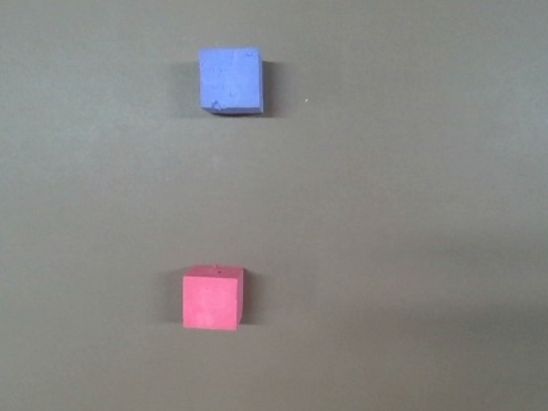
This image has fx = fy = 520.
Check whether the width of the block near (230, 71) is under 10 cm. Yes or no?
Yes

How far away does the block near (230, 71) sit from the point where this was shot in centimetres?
53.0 cm

